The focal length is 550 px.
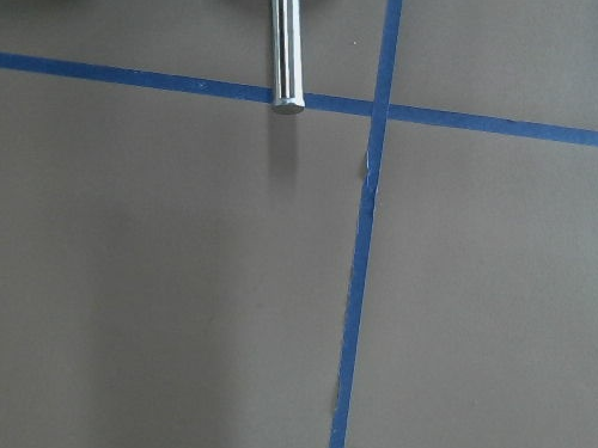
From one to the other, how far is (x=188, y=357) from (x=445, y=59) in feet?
0.855

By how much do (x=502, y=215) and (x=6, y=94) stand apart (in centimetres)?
33.4

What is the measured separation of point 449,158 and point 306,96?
103 mm

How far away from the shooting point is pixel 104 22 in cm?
36.4

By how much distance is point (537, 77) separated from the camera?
0.367 meters

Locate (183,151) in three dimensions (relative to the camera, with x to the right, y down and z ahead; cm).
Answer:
(-7.5, -4.8, 36.5)

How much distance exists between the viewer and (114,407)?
0.365 metres

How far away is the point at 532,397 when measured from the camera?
36.7 centimetres

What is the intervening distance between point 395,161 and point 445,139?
3.7 cm

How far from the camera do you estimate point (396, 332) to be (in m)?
0.366

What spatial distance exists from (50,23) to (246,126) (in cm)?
14.2

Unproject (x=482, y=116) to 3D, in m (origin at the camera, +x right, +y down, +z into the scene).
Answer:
(0.122, -0.072, 0.366)

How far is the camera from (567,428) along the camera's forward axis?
367 millimetres

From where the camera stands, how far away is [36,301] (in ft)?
1.194

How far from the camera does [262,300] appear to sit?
365 mm

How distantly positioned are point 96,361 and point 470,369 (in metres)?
0.248

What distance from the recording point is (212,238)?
0.365 metres

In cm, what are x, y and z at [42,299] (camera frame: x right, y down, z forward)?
(-16.7, 4.9, 36.4)
